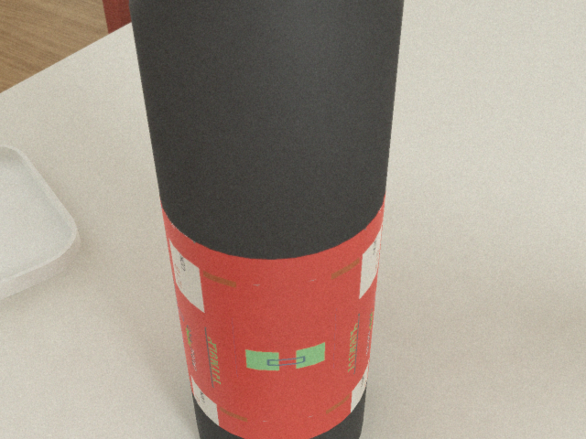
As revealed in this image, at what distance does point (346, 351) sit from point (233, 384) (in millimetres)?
49

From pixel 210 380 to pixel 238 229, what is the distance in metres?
0.097

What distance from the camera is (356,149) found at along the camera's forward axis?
0.237 m

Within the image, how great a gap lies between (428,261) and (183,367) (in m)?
0.171

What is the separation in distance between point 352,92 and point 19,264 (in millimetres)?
322

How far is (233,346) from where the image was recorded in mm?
290

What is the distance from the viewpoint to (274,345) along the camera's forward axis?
0.285 meters

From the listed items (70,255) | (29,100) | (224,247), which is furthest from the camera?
(29,100)

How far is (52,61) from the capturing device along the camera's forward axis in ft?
7.593

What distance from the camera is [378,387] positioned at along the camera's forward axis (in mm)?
401

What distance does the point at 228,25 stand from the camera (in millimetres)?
203

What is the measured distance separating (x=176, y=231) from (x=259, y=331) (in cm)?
5.0

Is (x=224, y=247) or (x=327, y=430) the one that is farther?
(x=327, y=430)

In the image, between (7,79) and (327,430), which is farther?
(7,79)

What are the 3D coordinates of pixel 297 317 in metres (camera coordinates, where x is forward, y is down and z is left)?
(0.276, 0.037, -0.002)

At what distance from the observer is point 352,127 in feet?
0.756

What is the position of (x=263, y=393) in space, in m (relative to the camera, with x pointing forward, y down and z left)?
(0.307, 0.073, 0.012)

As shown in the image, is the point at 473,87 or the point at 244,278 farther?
the point at 473,87

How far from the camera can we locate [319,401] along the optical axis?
0.317m

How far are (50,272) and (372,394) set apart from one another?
0.706 ft

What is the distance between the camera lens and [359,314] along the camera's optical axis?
0.298 m

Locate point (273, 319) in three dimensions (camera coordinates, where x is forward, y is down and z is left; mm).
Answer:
(276, 38, 7)

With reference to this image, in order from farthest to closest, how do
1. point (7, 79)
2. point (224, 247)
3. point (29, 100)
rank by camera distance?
point (7, 79) → point (29, 100) → point (224, 247)
